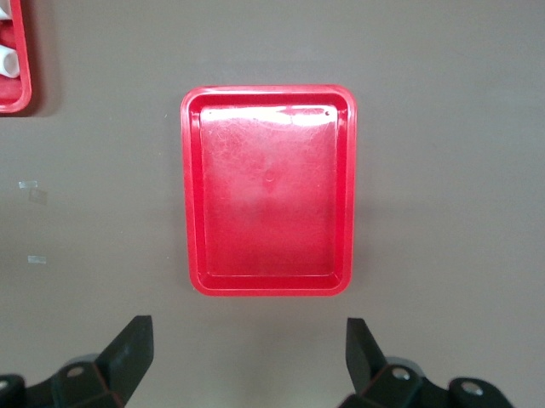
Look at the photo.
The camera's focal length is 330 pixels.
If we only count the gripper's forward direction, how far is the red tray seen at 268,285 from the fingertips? 37.4 centimeters
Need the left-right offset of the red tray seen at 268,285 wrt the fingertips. right: 0.4 centimeters
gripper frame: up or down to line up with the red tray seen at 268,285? down
